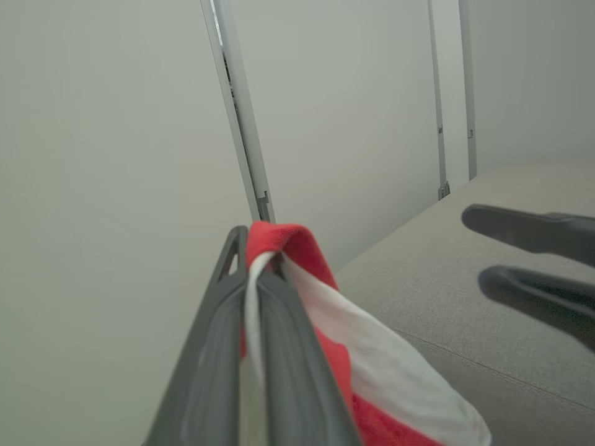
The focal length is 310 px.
### distance from camera to pixel [290, 116]? Use a full sentence.
The distance between the camera and pixel [290, 116] comes out to 33.3 inches.

### What's the z-distance of pixel [566, 44] from the camera? Use a full sentence.
The depth of pixel [566, 44] is 43.0 inches.

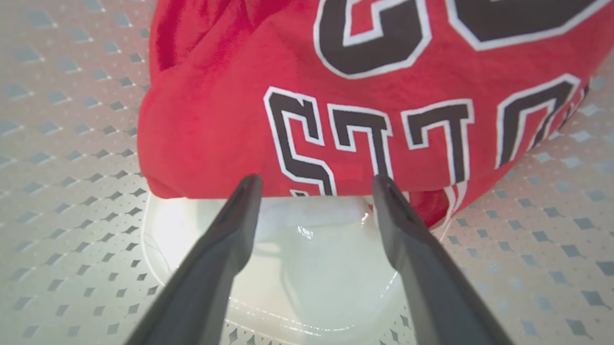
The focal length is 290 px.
### distance from camera to the glossy label @ [304, 272]? Use a full sentence.
The distance between the camera and the glossy label @ [304, 272] comes out to 8.3 inches.

### What's the z-distance of pixel [38, 98] from the camera? Use a full sentence.
The depth of pixel [38, 98] is 4.5 inches.

